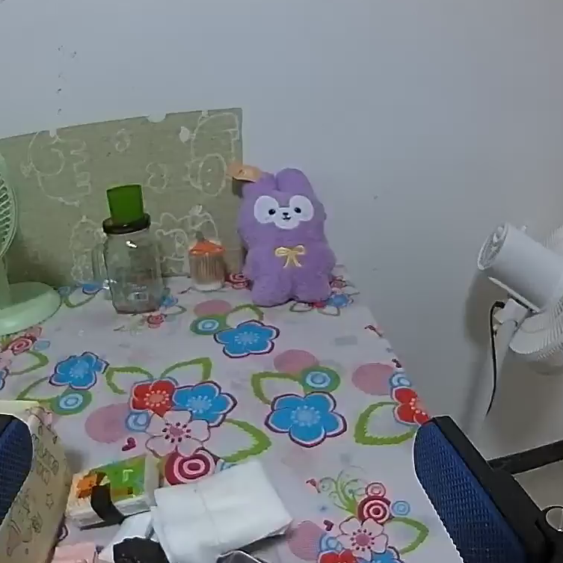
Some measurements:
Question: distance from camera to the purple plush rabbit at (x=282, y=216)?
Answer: 69.1 centimetres.

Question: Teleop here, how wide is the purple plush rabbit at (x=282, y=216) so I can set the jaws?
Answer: 12.3 centimetres.

